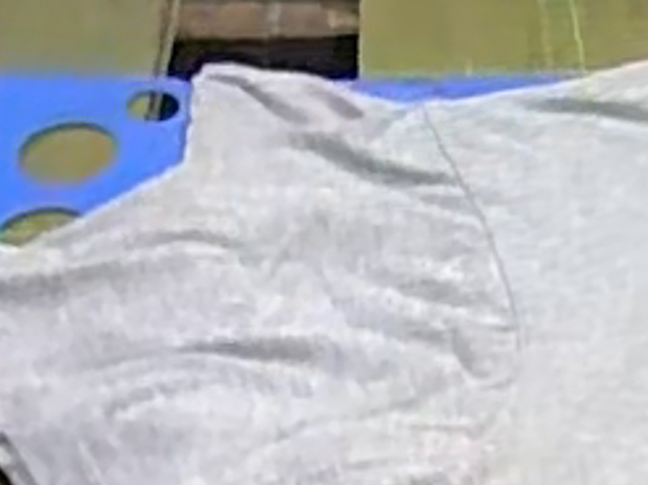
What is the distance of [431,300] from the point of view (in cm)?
50.4

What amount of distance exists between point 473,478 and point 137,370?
11.7 centimetres

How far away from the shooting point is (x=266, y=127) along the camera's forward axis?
574mm

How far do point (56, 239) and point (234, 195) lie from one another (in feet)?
0.227

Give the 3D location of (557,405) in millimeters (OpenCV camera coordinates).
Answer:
(73, 51, 462)

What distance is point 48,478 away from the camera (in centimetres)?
45.6

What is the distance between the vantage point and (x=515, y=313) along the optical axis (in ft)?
1.631

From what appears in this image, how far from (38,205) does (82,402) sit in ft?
0.423

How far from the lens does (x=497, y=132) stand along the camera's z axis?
1.851 ft

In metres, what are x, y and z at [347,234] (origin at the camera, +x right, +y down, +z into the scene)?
(0.009, -0.003, 0.524)

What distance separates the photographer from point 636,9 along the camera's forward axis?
66.9cm

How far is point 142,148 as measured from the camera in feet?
1.956

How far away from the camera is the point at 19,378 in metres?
0.500

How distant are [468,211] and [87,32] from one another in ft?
0.705

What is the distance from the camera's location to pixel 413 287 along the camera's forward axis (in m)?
0.509

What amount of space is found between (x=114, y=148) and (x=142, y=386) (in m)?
0.152

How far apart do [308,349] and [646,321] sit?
11.4cm

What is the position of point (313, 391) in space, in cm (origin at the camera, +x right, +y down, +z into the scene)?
(-0.3, 4.7, 47.3)
